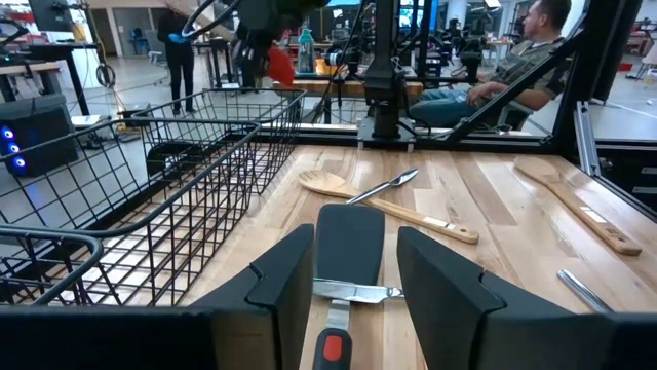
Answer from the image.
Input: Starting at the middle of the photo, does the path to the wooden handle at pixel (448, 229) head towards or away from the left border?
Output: away from
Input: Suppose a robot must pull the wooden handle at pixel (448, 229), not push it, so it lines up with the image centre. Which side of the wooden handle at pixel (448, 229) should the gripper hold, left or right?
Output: left
